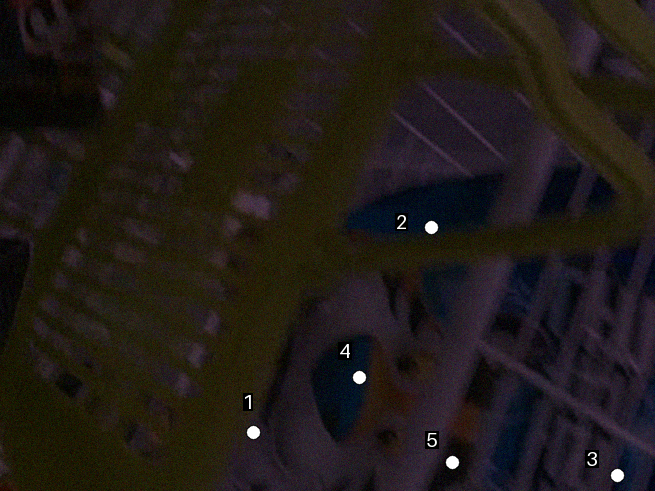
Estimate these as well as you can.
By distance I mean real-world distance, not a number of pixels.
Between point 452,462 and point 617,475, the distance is 3.0 inches.
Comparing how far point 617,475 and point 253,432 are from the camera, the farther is point 253,432.
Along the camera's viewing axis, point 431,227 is 18.8 inches out.
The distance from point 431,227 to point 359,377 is 3.7 inches.
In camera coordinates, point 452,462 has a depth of 16.8 inches.
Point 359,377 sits 18.2 inches from the camera.
